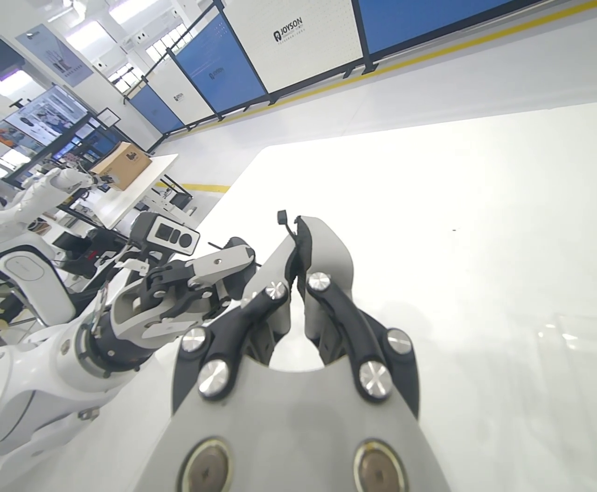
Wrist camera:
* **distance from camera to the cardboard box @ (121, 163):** 142 centimeters
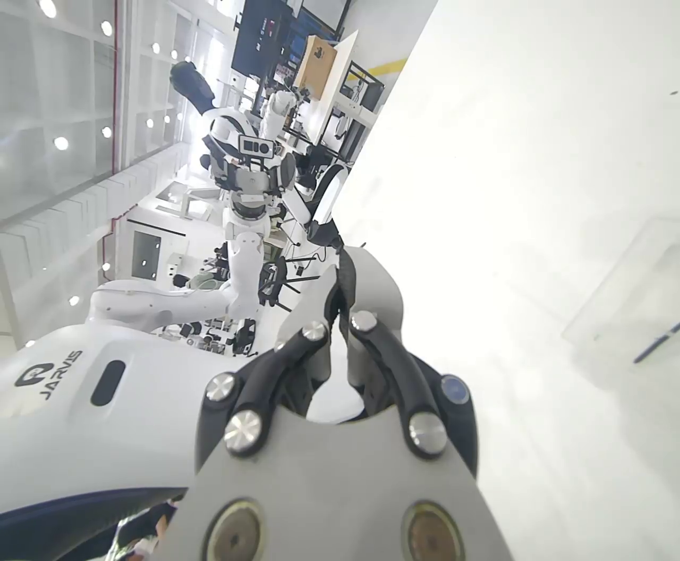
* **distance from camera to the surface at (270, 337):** 353 centimeters
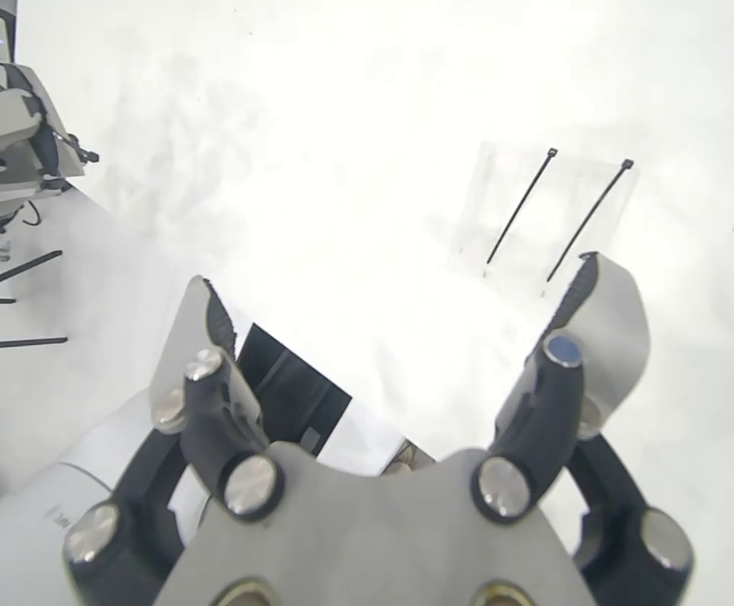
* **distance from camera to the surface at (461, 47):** 22 centimeters
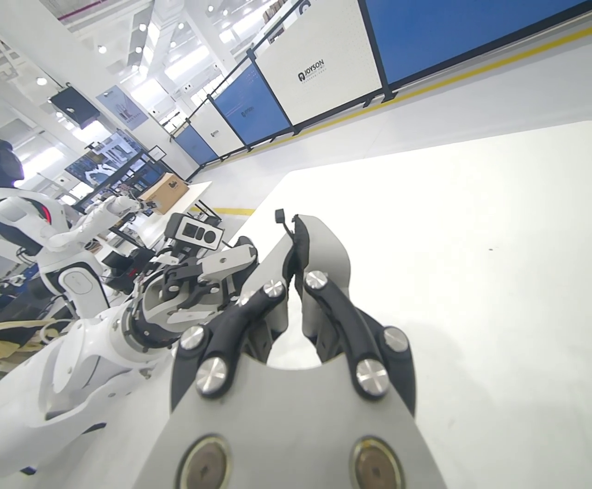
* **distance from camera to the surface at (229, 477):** 4 centimeters
